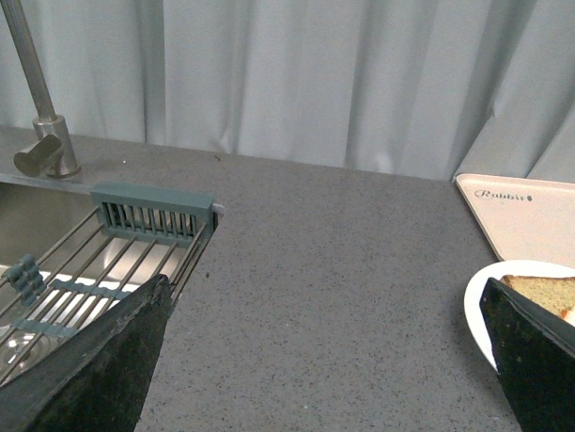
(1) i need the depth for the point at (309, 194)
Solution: 61.8 cm.
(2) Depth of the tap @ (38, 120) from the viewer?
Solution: 57.1 cm.
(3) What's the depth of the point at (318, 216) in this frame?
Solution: 56.5 cm.
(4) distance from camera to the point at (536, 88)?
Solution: 58.3 cm.
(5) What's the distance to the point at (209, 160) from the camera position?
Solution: 69.7 cm.
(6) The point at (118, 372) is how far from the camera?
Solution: 7.5 cm.
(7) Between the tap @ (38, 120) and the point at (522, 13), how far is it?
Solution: 72.9 cm.
